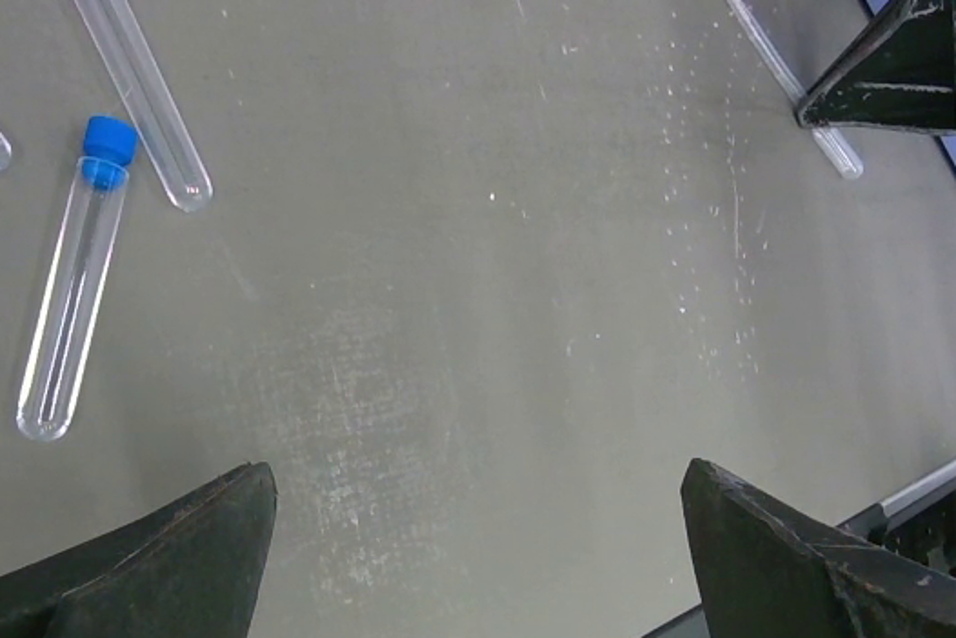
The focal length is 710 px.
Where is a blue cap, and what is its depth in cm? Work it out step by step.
Location: (111, 139)
Endpoints: (101, 187), (115, 119)
Size in the image = √((115 - 101)² + (187 - 119)²) = 69 px
Actual size ≈ 1.9 cm
Depth = focal length × actual size / size in the image = 710 × 1.9 / 69 = 19.6 cm
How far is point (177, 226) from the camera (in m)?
0.21
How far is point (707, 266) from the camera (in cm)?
33.9
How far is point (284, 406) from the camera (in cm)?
22.4
